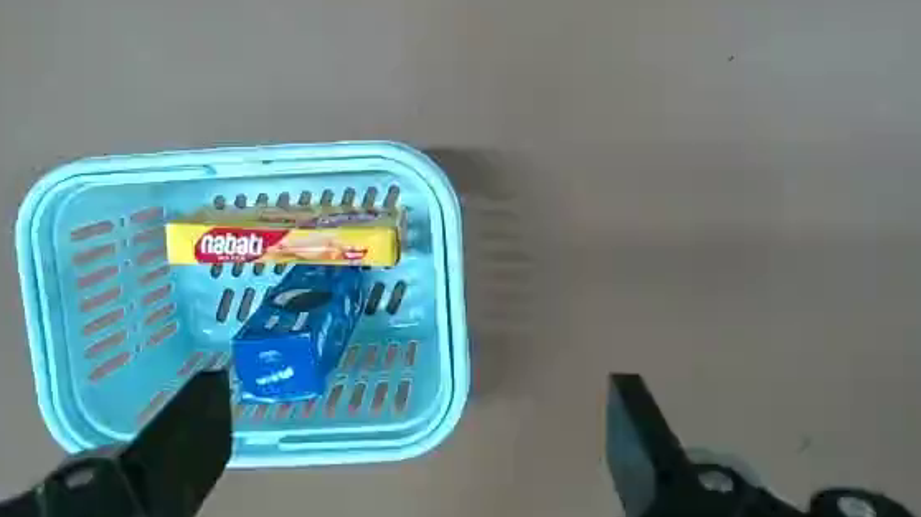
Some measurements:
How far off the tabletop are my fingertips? I'd estimate 47 centimetres.
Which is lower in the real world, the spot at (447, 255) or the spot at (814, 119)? The spot at (814, 119) is lower.
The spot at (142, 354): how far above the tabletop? It's 8 centimetres up.
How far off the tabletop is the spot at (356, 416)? It's 15 centimetres up.
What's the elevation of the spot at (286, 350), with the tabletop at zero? It's 18 centimetres up.
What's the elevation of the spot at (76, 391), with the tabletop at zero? Its height is 16 centimetres.
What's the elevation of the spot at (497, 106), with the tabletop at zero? Its height is 0 centimetres.
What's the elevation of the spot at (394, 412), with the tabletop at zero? It's 15 centimetres up.
